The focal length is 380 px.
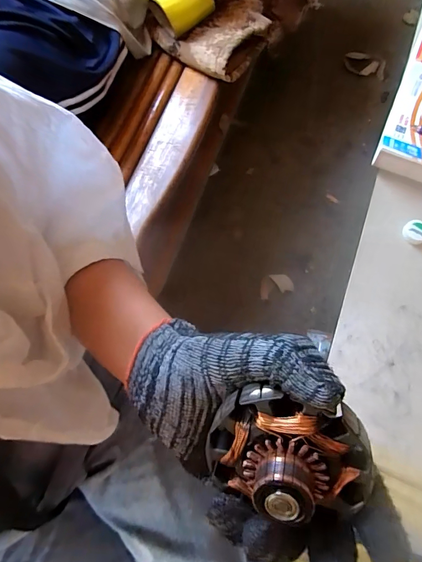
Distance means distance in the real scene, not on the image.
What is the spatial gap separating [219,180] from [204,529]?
80.5 centimetres

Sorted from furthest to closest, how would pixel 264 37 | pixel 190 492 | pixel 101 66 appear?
pixel 264 37 → pixel 101 66 → pixel 190 492

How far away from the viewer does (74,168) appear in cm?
30.0

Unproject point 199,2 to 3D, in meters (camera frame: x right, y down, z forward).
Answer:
(-0.021, -0.566, 0.729)

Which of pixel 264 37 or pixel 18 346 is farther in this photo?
pixel 264 37

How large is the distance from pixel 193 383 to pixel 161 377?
0.024m

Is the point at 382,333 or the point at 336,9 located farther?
the point at 336,9

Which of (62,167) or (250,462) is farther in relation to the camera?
(62,167)

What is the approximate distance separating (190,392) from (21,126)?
0.194m

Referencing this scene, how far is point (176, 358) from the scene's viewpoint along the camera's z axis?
8.36 inches

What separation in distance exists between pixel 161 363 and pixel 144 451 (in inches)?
11.51

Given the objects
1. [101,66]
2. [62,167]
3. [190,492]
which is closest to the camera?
[62,167]

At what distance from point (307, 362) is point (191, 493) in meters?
0.372

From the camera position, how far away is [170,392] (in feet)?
0.710

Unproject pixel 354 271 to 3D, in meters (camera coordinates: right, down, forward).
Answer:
(0.190, -0.015, 0.490)

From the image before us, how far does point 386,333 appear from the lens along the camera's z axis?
0.468 meters

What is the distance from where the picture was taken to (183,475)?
0.474m

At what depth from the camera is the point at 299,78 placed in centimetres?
104.8

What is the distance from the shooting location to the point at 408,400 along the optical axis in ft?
1.469

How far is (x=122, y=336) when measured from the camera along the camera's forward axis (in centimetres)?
25.7

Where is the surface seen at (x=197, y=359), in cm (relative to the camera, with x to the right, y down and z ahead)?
(-0.6, 4.0, 20.3)

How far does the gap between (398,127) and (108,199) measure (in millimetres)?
465

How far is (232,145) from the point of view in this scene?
3.383 feet
